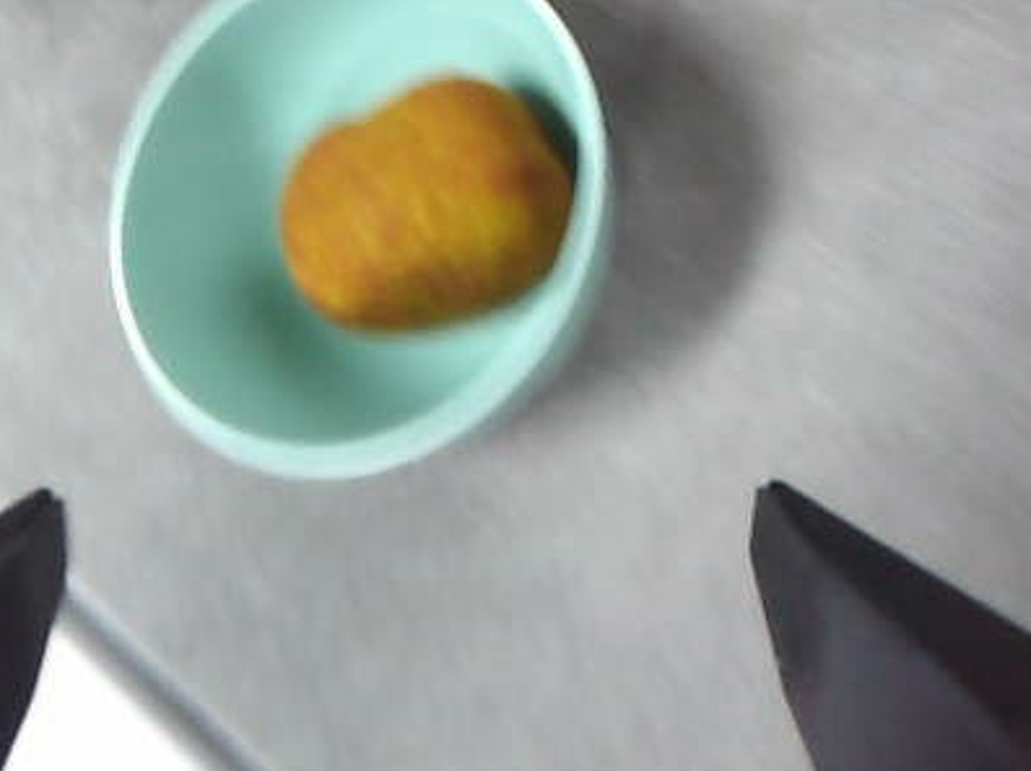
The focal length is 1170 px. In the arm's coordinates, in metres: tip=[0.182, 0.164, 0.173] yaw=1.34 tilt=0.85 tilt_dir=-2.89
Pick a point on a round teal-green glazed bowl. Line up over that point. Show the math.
Round teal-green glazed bowl: at (349, 19)
Spot straight below the gripper: (732, 606)
Error right in the picture ≈ -0.073 m
Error up in the picture ≈ 0.140 m
Picture right, in the arm's axes = (cos(yaw), sin(yaw)) = (cos(1.34), sin(1.34)) = (0.229, 0.973)
Picture up, in the arm's axes = (-sin(yaw), cos(yaw)) = (-0.973, 0.229)
Move = error right · picture right + error up · picture up = -0.073 · (0.229, 0.973) + 0.140 · (-0.973, 0.229) = (-0.153, -0.039) m
New position = tip + move = (0.182, 0.164) + (-0.153, -0.039) = (0.029, 0.125) m
Distance to move = √((-0.153)² + (-0.039)²) = 0.158 m
Lined up to begin with (within 0.02 m)? 0.158 ≥ 0.02, so no
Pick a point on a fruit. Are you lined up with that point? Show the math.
Fruit: at (429, 206)
Spot straight below the gripper: (732, 606)
Error right in the picture ≈ -0.047 m
Error up in the picture ≈ 0.081 m
Picture right, in the arm's axes = (cos(yaw), sin(yaw)) = (cos(1.34), sin(1.34)) = (0.229, 0.973)
Picture up, in the arm's axes = (-sin(yaw), cos(yaw)) = (-0.973, 0.229)
Move = error right · picture right + error up · picture up = -0.047 · (0.229, 0.973) + 0.081 · (-0.973, 0.229) = (-0.090, -0.027) m
New position = tip + move = (0.182, 0.164) + (-0.090, -0.027) = (0.092, 0.137) m
Distance to move = √((-0.090)² + (-0.027)²) = 0.094 m
Lined up (within 0.02 m)? 0.094 ≥ 0.02, so no
